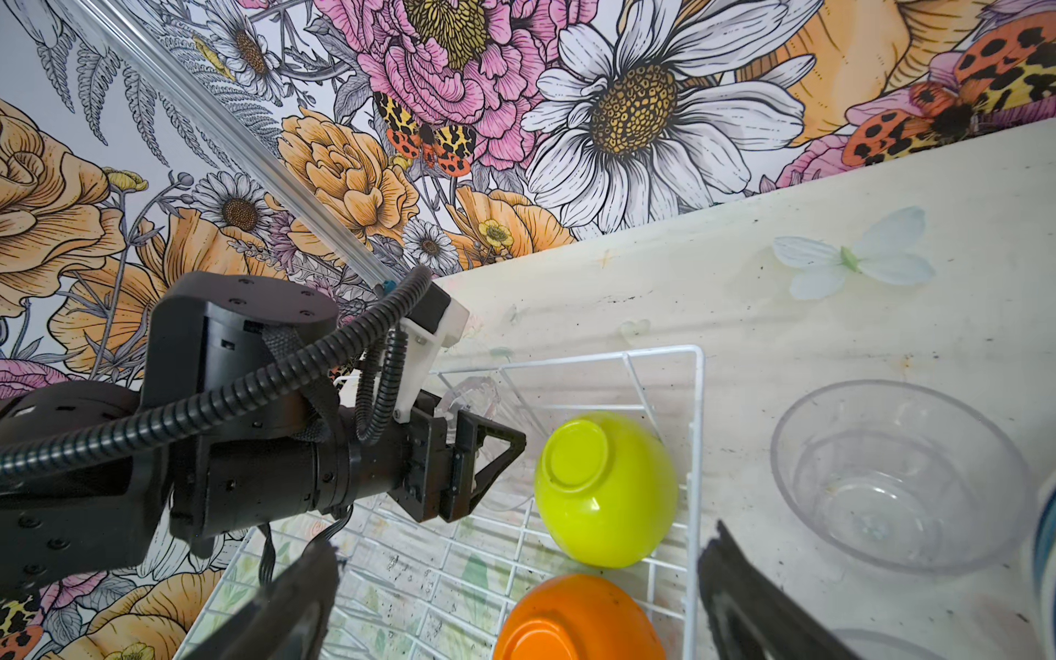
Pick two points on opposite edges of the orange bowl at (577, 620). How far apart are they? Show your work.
True span ≈ 8.6 cm
Edges: (509, 617), (646, 617)
Apparent span = 646 - 509 = 137 px
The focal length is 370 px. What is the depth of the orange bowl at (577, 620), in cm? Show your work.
Depth = focal length × true span / apparent span = 370 × 8.6 / 137 = 23.2 cm
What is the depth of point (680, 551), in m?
0.27
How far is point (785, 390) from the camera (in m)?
0.29
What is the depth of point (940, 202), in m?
0.30
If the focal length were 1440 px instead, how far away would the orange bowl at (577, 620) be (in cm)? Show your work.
Depth = focal length × true span / apparent span = 1440 × 8.6 / 137 = 90.4 cm
